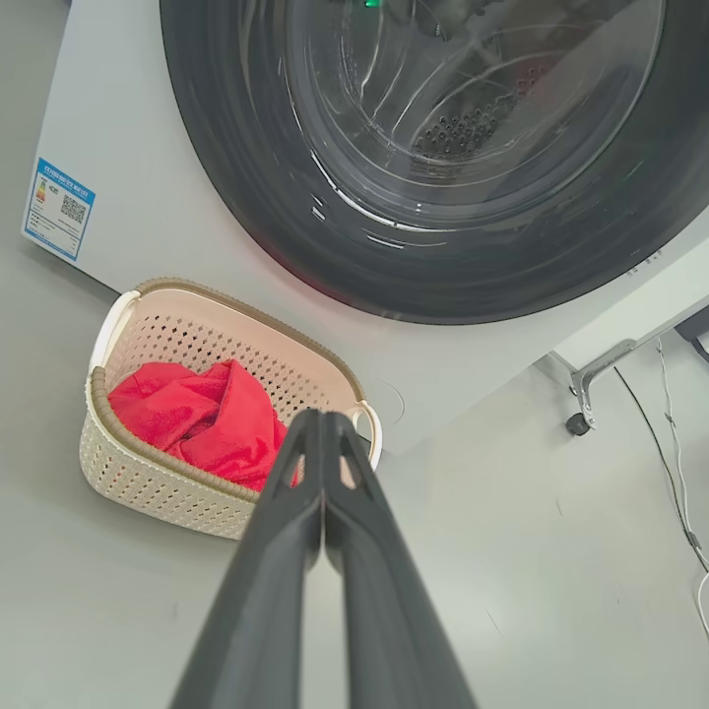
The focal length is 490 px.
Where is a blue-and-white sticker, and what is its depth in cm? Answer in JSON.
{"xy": [60, 203], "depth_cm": 51.0}
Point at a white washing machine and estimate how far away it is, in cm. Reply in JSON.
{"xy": [415, 168], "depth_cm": 46.3}
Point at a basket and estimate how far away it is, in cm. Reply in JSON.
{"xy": [178, 323], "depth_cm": 51.5}
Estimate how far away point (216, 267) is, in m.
0.53
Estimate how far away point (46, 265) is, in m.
0.57
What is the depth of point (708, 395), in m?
2.35
